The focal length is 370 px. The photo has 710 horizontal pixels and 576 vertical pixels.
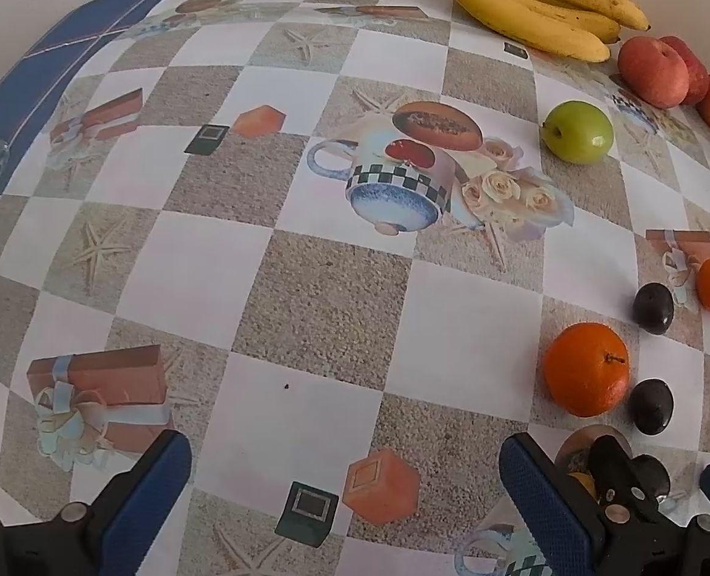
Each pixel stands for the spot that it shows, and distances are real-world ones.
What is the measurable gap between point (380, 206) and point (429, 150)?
0.048 m

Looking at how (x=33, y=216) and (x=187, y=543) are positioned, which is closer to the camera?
(x=187, y=543)

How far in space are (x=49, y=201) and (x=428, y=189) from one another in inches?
9.52

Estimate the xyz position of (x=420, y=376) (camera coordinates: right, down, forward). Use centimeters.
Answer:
(2.7, 3.6, 14.9)

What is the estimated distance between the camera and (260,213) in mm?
176

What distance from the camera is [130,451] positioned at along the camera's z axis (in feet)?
0.433

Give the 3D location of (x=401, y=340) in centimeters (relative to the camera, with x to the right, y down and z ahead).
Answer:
(2.0, 2.2, 15.4)

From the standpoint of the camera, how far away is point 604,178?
194 millimetres

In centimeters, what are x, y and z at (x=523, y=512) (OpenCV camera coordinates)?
(4.9, 6.3, 8.4)

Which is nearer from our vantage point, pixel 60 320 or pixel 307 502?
pixel 307 502

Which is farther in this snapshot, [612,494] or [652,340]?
[652,340]

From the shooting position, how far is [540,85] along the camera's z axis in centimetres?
22.1

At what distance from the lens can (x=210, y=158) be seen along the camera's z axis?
190mm

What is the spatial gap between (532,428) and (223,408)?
133mm

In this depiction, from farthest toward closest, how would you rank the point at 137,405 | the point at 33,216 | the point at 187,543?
the point at 33,216, the point at 137,405, the point at 187,543

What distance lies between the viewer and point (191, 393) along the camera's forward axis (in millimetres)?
144

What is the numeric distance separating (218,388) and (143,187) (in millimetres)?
126

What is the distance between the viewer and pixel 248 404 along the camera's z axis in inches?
5.62

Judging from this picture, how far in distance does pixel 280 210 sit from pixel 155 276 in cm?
7.0

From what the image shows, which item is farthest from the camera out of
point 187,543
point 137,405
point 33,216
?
point 33,216

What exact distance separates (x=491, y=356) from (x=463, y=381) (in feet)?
0.057

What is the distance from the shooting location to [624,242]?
0.580 ft

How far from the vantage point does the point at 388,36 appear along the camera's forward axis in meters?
0.234
